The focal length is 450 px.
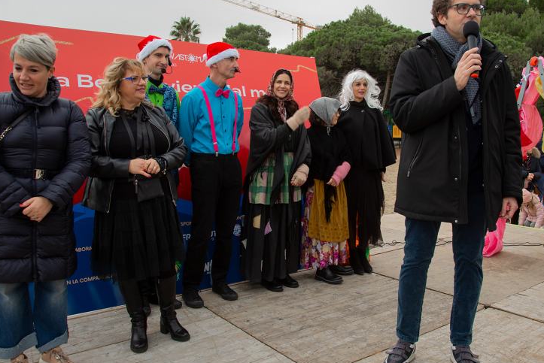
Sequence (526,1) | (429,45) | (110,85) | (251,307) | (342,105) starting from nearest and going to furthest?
(429,45) < (110,85) < (251,307) < (342,105) < (526,1)

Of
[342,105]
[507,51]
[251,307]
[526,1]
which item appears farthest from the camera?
[526,1]

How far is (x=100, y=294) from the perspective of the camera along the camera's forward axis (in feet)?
11.5

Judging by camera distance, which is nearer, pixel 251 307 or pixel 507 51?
pixel 251 307

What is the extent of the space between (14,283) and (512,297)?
364cm

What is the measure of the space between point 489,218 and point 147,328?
7.80 feet

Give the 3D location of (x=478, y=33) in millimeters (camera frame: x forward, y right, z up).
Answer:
(2242, 1042, 748)

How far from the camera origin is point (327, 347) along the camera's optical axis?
283cm

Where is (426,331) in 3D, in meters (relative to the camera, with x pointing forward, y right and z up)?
(3.02, 1.05, -1.03)

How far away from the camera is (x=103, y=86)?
2.89 metres

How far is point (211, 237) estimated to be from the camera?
409 centimetres

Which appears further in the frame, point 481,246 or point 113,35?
point 113,35

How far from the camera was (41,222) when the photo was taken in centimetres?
244

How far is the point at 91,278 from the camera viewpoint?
344 cm

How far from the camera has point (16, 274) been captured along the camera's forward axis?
2350 mm

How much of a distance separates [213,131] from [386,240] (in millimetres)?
3168

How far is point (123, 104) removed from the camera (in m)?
2.92

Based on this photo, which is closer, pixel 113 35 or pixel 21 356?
pixel 21 356

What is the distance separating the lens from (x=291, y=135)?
3.92 m

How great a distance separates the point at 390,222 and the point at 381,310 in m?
3.71

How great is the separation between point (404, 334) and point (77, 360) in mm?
1946

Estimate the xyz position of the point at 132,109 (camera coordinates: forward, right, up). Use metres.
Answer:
(2.94, -0.91, 0.47)

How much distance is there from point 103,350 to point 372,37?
958 inches
